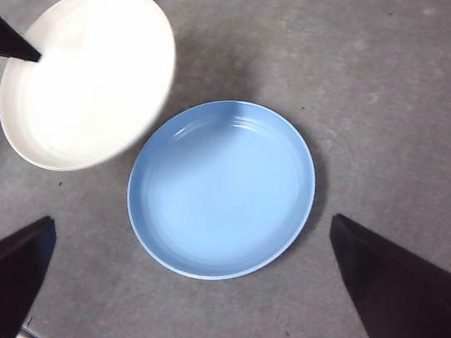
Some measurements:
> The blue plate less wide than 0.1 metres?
no
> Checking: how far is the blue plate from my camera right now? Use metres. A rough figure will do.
0.41 metres
